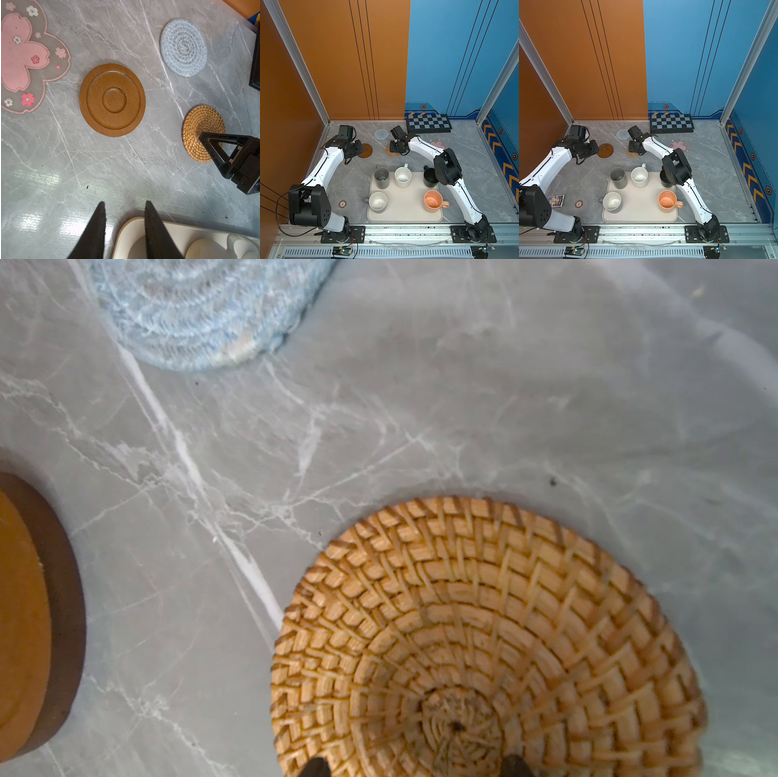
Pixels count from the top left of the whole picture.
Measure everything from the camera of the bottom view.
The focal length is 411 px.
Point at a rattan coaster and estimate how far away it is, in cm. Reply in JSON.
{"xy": [475, 634], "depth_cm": 9.8}
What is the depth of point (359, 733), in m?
0.109
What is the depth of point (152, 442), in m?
0.139
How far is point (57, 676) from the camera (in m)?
0.148
